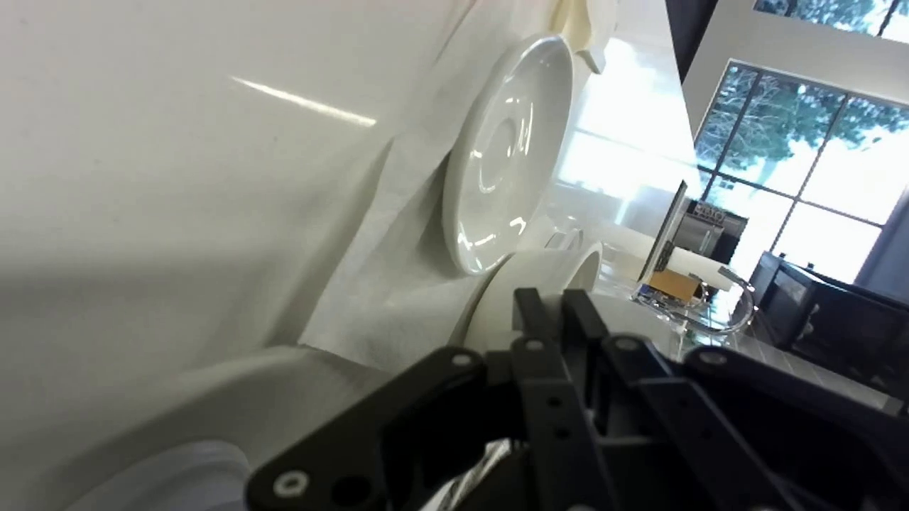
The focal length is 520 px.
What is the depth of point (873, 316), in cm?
247.0
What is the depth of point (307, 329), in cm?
18.3
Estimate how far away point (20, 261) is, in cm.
9.9
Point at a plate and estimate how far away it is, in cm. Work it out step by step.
Position in the image: (513, 132)
Edges: (457, 264), (559, 36)
Apparent size = √((559 - 457)² + (264 - 36)²) = 250 px
Physical size ≈ 11.3 cm
Depth = focal length · physical size / apparent size = 520 · 11.3 / 250 = 23.5 cm
